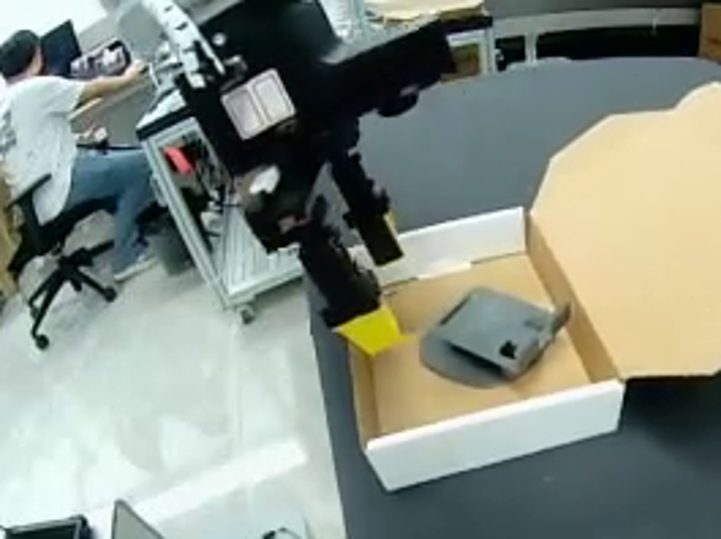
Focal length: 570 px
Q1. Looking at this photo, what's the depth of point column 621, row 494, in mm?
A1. 266

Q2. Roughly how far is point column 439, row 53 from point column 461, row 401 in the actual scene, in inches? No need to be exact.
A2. 8

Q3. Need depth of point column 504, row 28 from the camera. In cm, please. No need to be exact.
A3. 207

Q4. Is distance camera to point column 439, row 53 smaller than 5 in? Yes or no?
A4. No

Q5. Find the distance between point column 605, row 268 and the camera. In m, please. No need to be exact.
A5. 0.34

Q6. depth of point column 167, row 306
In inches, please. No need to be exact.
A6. 83

